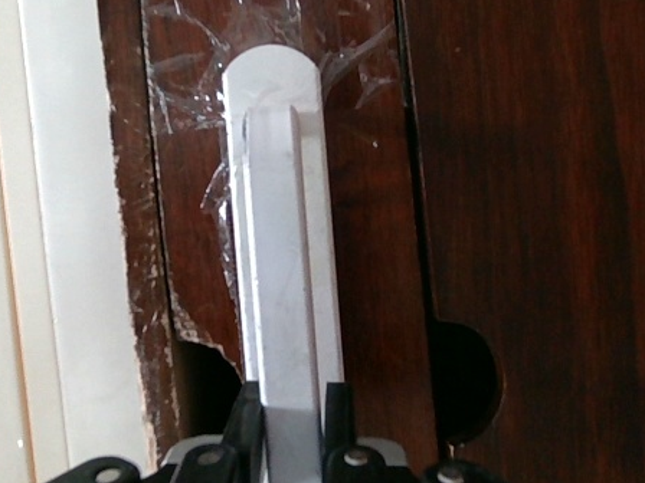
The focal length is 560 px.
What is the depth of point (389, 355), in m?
0.18
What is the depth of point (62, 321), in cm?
18.7
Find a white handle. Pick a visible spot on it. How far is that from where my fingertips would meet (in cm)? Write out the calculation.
Where the fingertips would meet: at (289, 385), depth ≈ 16.3 cm
White handle: at (281, 255), depth ≈ 14.3 cm
Forward = object depth − fingertip depth = 14.3 − 16.3 = -2.0 cm
Right of the fingertips ≈ -0.1 cm
Down from the fingertips ≈ -4.0 cm
Straight-line distance = √(forward² + right² + down²) = √((-2.0)² + (-0.1)² + (-4.0)²) = 4.5 cm
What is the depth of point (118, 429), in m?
0.19
